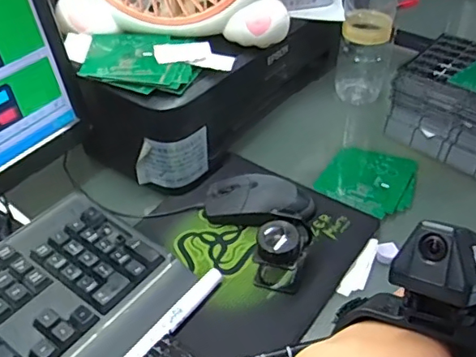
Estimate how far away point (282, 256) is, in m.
0.470
